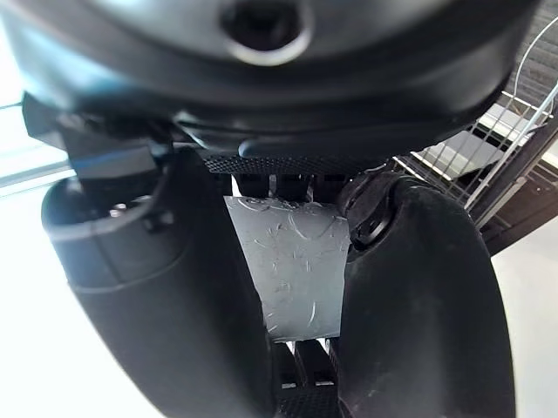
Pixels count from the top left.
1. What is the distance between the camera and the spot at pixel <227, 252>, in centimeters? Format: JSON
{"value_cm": 6.1}
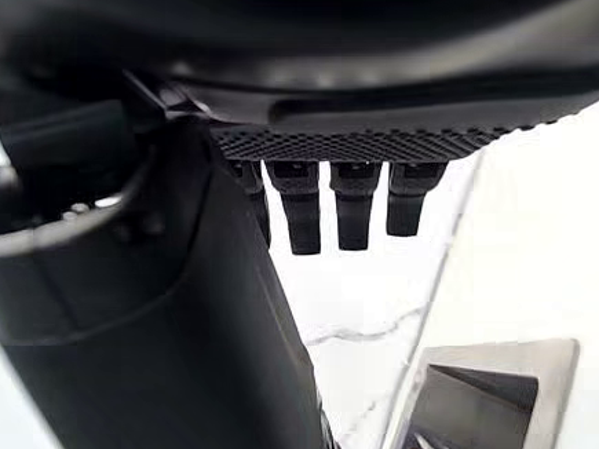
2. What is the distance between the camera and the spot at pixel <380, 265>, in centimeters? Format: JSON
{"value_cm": 64.1}
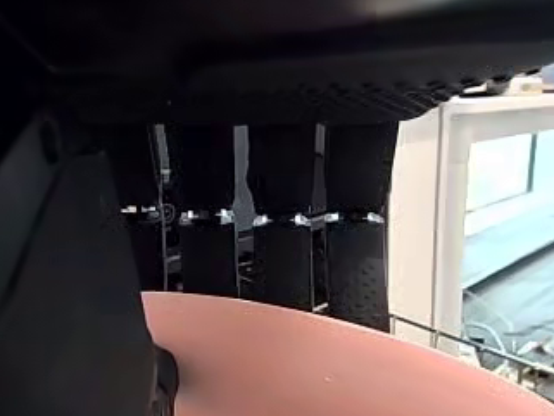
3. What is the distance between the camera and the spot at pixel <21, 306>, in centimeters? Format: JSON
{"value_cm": 5.3}
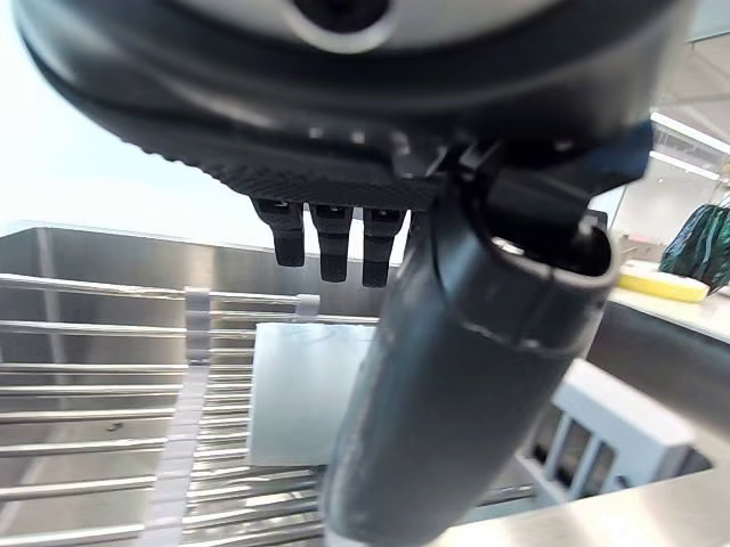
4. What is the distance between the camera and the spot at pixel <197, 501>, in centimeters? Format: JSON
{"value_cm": 14.9}
